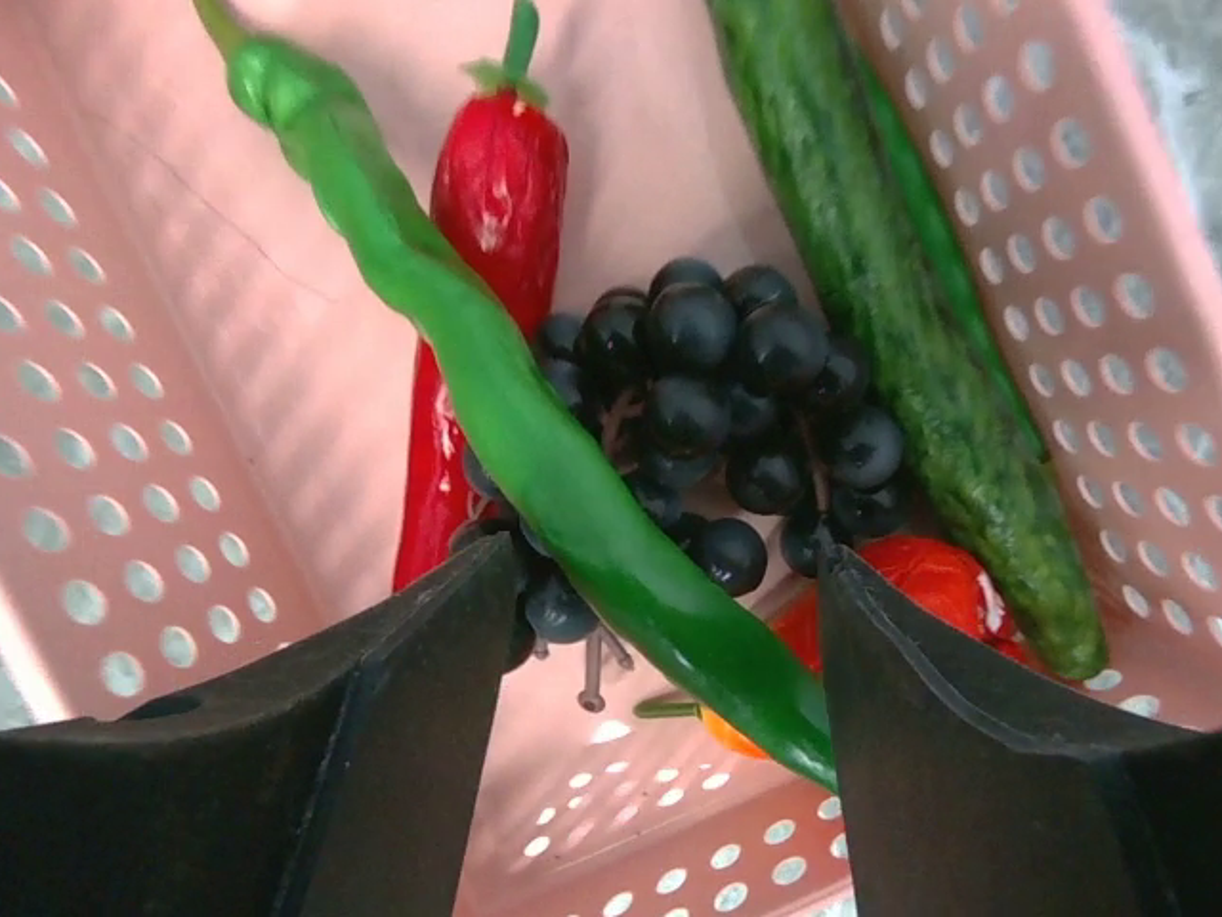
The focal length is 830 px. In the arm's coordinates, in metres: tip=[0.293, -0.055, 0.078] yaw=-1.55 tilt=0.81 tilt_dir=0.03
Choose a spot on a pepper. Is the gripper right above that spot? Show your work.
Pepper: at (697, 635)
Spot straight below the gripper: (660, 558)
Gap right in the picture: about 0.007 m
Gap up in the picture: about -0.011 m
Picture right, in the arm's axes = (cos(yaw), sin(yaw)) = (cos(-1.55), sin(-1.55)) = (0.021, -1.000)
Picture up, in the arm's axes = (-sin(yaw), cos(yaw)) = (1.000, 0.021)
Move = gap right * picture right + gap up * picture up = 0.007 * (0.021, -1.000) + (-0.011) * (1.000, 0.021) = (-0.011, -0.007) m
Goal = tip + move = (0.293, -0.055) + (-0.011, -0.007) = (0.282, -0.062) m
Distance to move = sqrt((-0.011)^2 + (-0.007)^2) = 0.013 m
Lined up (within 0.02 m)? 0.013 < 0.02, so yes
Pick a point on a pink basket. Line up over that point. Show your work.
Pink basket: at (140, 352)
Spot straight below the gripper: (660, 558)
Gap right in the picture: about -0.125 m
Gap up in the picture: about 0.041 m
Picture right, in the arm's axes = (cos(yaw), sin(yaw)) = (cos(-1.55), sin(-1.55)) = (0.021, -1.000)
Picture up, in the arm's axes = (-sin(yaw), cos(yaw)) = (1.000, 0.021)
Move = gap right * picture right + gap up * picture up = -0.125 * (0.021, -1.000) + 0.041 * (1.000, 0.021) = (0.038, 0.126) m
Goal = tip + move = (0.293, -0.055) + (0.038, 0.126) = (0.331, 0.071) m
Distance to move = sqrt(0.038^2 + 0.126^2) = 0.132 m
Lined up before moving (within 0.02 m)? 0.132 >= 0.02, so no
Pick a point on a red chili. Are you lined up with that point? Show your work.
Red chili: at (501, 163)
Spot straight below the gripper: (660, 558)
Gap right in the picture: about -0.037 m
Gap up in the picture: about 0.081 m
Picture right, in the arm's axes = (cos(yaw), sin(yaw)) = (cos(-1.55), sin(-1.55)) = (0.021, -1.000)
Picture up, in the arm's axes = (-sin(yaw), cos(yaw)) = (1.000, 0.021)
Move = gap right * picture right + gap up * picture up = -0.037 * (0.021, -1.000) + 0.081 * (1.000, 0.021) = (0.080, 0.039) m
Goal = tip + move = (0.293, -0.055) + (0.080, 0.039) = (0.373, -0.016) m
Distance to move = sqrt(0.080^2 + 0.039^2) = 0.089 m
Lined up (within 0.02 m)? 0.089 >= 0.02, so no
